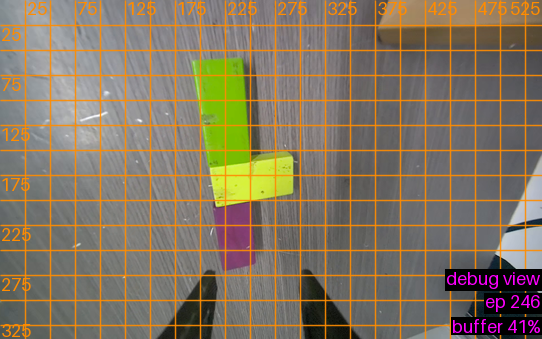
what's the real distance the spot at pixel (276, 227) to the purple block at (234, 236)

around 4.0 centimeters

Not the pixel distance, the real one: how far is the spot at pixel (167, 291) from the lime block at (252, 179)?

around 12.8 centimeters

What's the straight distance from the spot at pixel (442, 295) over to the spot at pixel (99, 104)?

around 44.3 centimeters

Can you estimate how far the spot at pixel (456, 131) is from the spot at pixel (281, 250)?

around 19.2 centimeters

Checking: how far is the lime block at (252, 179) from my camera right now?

around 13.6 centimeters

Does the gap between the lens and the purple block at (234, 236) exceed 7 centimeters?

yep

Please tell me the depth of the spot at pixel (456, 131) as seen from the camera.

around 17.4 centimeters

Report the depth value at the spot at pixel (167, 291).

around 17.0 centimeters

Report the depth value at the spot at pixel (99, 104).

around 11.5 centimeters

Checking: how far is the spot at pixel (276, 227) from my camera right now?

around 17.1 centimeters

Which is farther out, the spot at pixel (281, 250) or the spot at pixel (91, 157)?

the spot at pixel (281, 250)

